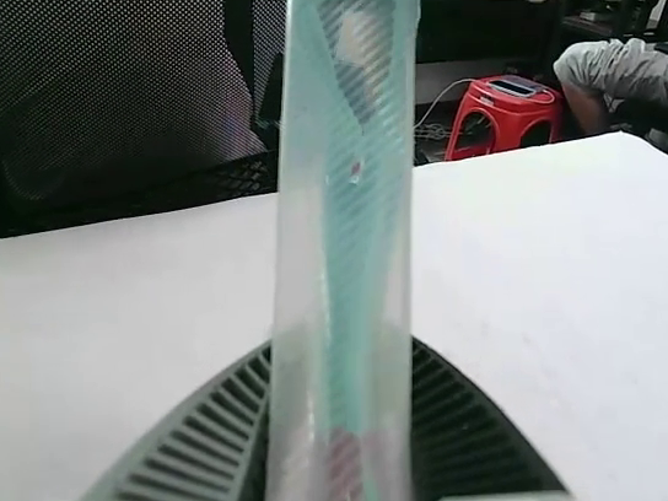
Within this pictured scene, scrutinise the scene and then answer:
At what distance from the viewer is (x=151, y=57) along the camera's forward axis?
57.4 centimetres

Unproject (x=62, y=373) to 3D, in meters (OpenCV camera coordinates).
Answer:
(-0.173, 0.078, 0.360)

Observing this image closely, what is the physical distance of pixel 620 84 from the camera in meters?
1.499

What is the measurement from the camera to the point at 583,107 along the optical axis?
1.618 meters

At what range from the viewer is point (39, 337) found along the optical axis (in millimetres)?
386

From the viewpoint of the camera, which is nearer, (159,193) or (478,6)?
(159,193)

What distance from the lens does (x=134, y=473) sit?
112 mm

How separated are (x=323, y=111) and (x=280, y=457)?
0.084 metres

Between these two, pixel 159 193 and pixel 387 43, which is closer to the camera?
pixel 387 43

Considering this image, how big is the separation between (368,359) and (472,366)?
27.0 cm

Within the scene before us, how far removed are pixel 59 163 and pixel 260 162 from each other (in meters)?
0.235

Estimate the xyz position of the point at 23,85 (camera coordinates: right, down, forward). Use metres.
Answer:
(-0.311, -0.166, 0.560)

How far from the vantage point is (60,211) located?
2.206 ft

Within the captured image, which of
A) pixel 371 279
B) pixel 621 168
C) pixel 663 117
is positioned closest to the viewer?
pixel 371 279

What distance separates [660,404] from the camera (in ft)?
1.177

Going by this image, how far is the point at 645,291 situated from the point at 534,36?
71.69 inches

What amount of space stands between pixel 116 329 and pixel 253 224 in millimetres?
168

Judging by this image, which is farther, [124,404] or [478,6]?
[478,6]

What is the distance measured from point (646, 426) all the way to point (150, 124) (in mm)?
548

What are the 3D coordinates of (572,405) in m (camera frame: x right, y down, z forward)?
(0.153, 0.099, 0.356)

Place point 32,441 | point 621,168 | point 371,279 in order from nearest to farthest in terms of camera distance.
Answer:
1. point 371,279
2. point 32,441
3. point 621,168

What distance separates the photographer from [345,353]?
0.132m

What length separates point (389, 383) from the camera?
132 millimetres
